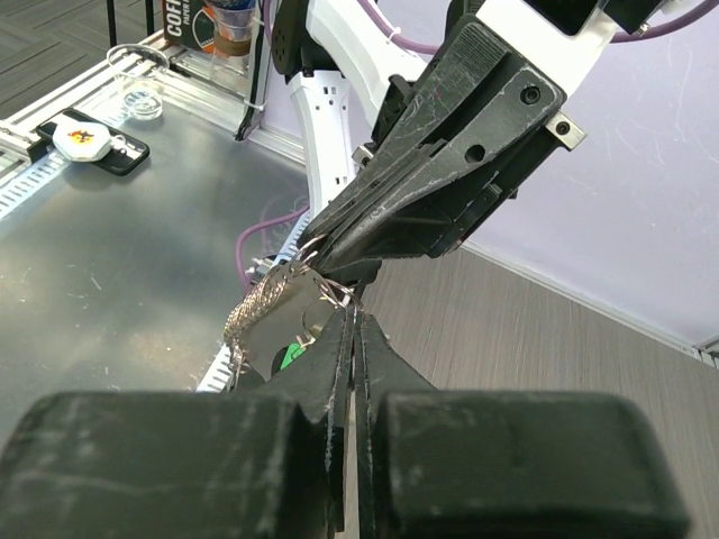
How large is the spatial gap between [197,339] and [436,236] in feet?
1.392

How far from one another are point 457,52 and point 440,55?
0.033 ft

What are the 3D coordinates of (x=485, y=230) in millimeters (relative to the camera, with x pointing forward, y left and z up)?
(867, -246, 75)

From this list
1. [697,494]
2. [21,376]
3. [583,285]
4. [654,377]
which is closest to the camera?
[21,376]

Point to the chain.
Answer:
[261,301]

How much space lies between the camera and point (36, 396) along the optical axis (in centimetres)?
46.4

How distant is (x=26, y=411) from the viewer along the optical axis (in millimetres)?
452

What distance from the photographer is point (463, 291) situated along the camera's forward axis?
29.20 inches

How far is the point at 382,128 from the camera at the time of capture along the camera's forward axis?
35.1 centimetres

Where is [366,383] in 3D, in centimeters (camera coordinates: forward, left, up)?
(8.6, -0.1, -2.2)

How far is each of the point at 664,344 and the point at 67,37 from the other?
2540 mm

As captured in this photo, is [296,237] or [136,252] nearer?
[136,252]

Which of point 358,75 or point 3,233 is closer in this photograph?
point 358,75

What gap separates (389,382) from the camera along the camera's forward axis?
0.279ft

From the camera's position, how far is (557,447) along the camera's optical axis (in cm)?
3.2

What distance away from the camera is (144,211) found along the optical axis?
640 mm

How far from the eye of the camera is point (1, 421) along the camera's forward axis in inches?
17.44

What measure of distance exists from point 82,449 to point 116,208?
2.263 ft
